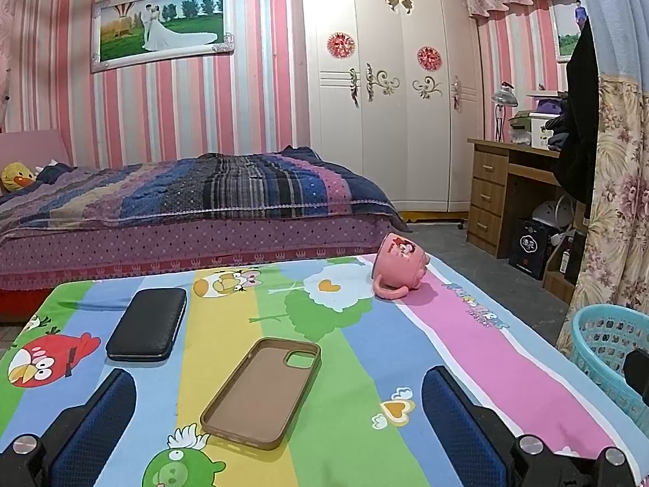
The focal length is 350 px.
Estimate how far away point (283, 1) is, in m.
2.471
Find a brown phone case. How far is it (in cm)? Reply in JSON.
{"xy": [263, 392], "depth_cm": 32.3}
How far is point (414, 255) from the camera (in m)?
0.480
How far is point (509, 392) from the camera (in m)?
0.286
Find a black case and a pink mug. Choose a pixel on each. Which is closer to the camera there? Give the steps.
Black case: pixel (147, 324), depth ≈ 41.7 cm
Pink mug: pixel (400, 265), depth ≈ 48.2 cm
Comparison: 41.7 < 48.2
Answer: black case
